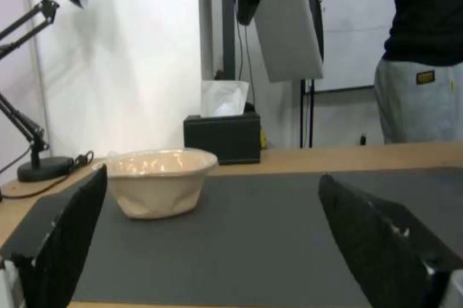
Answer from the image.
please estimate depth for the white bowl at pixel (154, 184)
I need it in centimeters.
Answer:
42.3 centimeters
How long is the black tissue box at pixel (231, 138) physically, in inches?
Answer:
7.7 inches
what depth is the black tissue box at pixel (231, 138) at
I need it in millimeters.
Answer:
710 millimeters
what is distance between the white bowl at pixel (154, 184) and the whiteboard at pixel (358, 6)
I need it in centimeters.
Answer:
281.5 centimeters
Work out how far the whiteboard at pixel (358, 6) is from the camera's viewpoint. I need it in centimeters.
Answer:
244.2 centimeters
